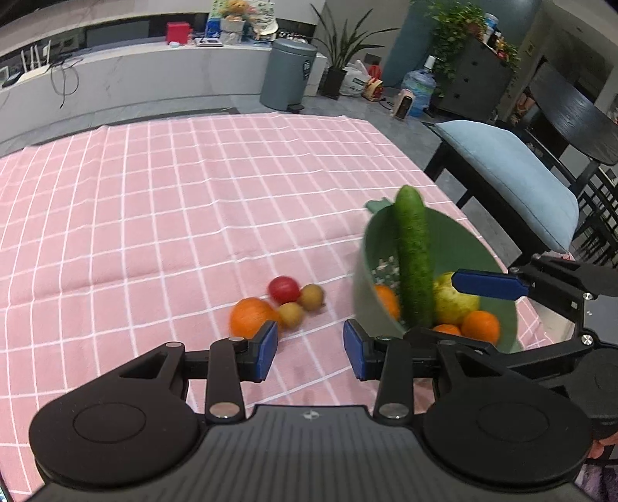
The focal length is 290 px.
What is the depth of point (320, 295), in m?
0.275
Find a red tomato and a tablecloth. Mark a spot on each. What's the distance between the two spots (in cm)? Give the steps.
Red tomato: at (284, 289), depth: about 26.8 cm
Tablecloth: at (155, 216), depth: about 30.0 cm
Gap across the image: about 17.6 cm
Depth gap = 30.0 - 26.8 = 3.2 cm
Total distance = sqrt(gap across the image^2 + depth gap^2) = sqrt(17.6^2 + 3.2^2) = 17.9 cm
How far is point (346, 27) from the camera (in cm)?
150.9
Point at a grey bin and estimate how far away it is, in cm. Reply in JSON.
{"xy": [288, 73], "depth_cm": 131.0}
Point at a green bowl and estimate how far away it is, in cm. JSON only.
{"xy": [460, 231], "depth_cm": 31.8}
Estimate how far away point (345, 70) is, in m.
1.730
